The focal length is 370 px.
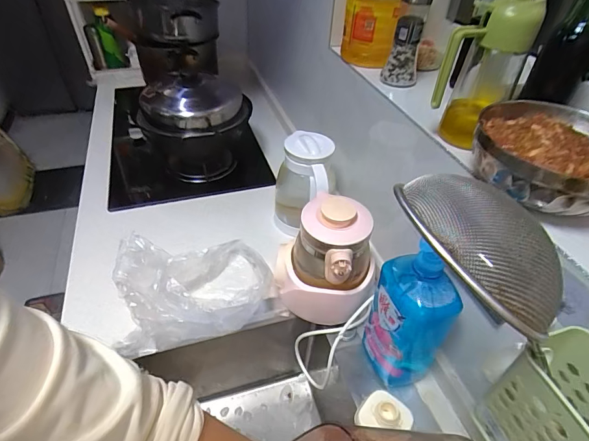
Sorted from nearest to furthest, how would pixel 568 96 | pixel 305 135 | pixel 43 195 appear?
pixel 568 96 → pixel 305 135 → pixel 43 195

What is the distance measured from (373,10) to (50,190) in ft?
6.56

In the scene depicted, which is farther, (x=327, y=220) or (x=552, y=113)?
(x=327, y=220)

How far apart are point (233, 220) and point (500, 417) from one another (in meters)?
0.65

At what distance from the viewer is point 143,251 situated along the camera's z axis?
0.71 m

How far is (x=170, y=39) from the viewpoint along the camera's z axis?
3.565 ft

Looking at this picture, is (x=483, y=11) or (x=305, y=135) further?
(x=305, y=135)

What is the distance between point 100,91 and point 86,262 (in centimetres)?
85.3

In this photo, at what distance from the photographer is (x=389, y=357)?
56.3 centimetres

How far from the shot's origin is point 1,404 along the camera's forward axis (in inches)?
8.63

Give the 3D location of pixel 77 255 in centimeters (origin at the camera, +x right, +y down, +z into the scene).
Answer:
(-48.0, 7.7, 81.5)

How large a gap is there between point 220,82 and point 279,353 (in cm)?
66.5

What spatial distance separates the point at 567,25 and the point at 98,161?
1.16 m

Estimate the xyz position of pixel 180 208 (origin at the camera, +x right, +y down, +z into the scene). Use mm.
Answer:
(-282, -29, 912)

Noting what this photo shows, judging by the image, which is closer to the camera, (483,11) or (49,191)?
(483,11)

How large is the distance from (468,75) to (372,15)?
239 mm

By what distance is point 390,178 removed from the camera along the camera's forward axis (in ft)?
2.93

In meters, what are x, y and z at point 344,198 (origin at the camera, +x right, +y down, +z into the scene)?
(0.081, -0.035, 0.610)

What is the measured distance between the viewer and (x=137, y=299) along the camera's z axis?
614 mm

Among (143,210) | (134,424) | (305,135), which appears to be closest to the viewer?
(134,424)

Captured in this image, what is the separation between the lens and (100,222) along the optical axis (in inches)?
33.40

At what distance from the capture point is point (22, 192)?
1.93m

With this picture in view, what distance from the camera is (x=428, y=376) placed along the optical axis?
60.4 centimetres
